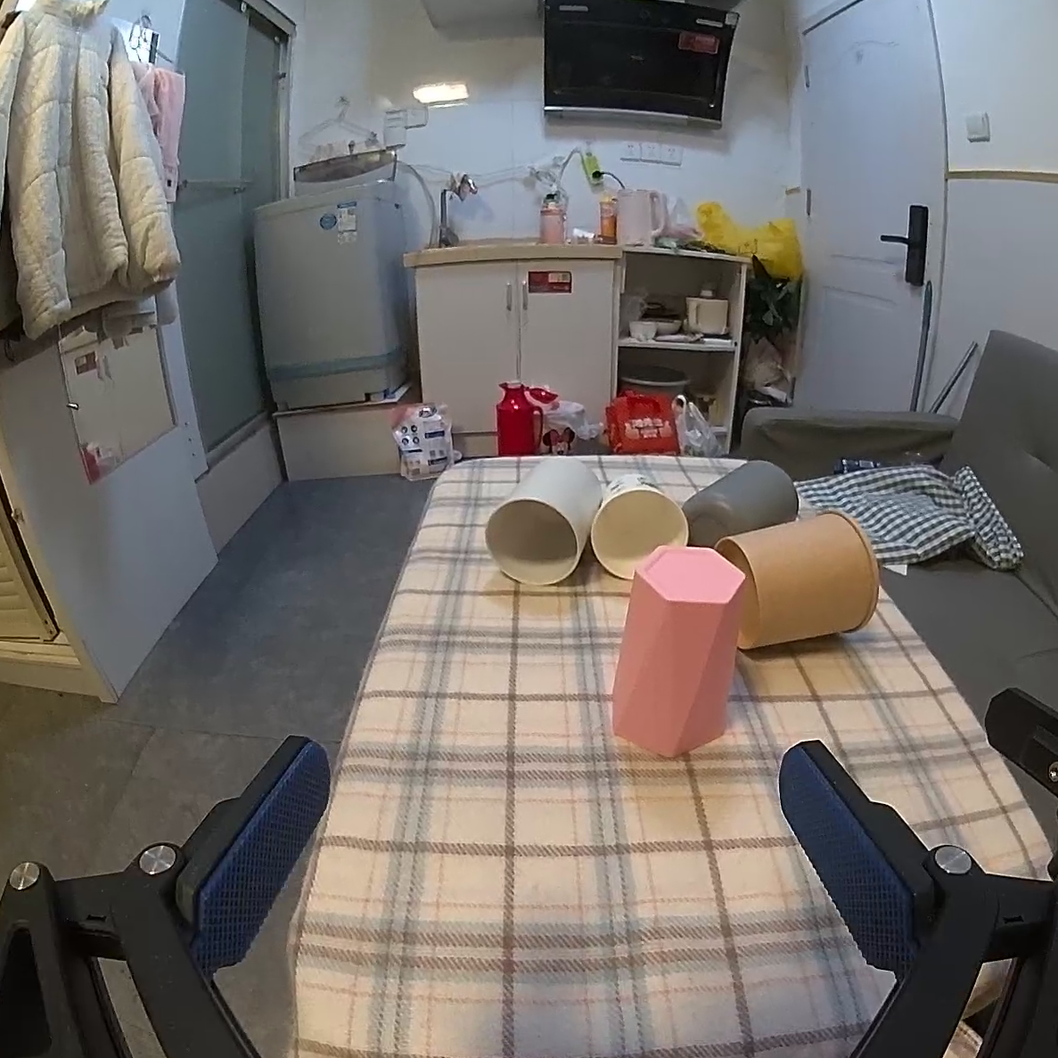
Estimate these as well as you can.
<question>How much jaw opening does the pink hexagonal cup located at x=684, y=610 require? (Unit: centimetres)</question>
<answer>5.6 centimetres</answer>
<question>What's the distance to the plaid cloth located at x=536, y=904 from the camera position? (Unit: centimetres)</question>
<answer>20.7 centimetres</answer>
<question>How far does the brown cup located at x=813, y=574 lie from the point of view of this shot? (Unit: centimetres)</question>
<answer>30.7 centimetres</answer>
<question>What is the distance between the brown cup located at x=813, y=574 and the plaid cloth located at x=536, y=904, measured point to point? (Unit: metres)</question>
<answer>0.240 metres</answer>
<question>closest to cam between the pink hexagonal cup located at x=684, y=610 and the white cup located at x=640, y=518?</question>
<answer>the pink hexagonal cup</answer>
